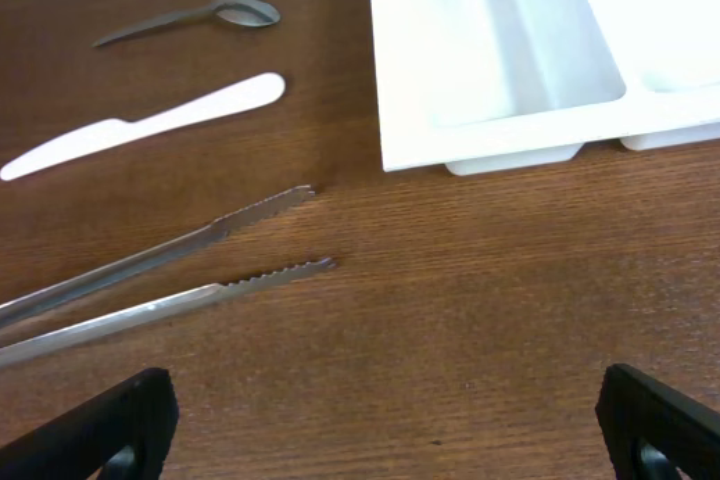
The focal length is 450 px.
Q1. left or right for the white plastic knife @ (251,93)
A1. Left.

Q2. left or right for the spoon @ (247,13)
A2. Left.

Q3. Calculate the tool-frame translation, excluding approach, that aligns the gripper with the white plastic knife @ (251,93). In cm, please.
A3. 7.9 centimetres left, then 3.0 centimetres up.

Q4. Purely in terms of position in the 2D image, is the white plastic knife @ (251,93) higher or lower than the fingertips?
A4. Higher.

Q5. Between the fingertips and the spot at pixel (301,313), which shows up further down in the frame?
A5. The fingertips.

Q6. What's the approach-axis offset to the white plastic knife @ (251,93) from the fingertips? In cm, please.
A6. 19.3 centimetres.

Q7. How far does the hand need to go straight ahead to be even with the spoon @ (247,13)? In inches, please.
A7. 9.8 inches.

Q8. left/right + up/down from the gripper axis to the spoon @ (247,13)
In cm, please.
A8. 9.2 centimetres left, then 7.2 centimetres up.

